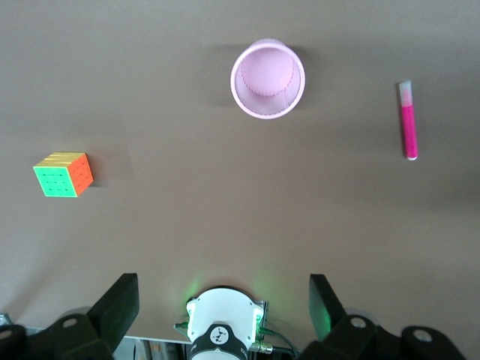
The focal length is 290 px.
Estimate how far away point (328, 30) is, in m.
0.401
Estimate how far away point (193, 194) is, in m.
0.558
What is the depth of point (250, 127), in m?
0.481
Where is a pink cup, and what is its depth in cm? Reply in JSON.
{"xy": [268, 79], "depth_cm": 43.8}
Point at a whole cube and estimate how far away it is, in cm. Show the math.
Position in the image: (64, 173)
Edges: (63, 152), (63, 197)
Apparent size = 197 - 152 = 45 px
Real size ≈ 8.1 cm
Depth = focal length × real size / apparent size = 290 × 8.1 / 45 = 52.2 cm
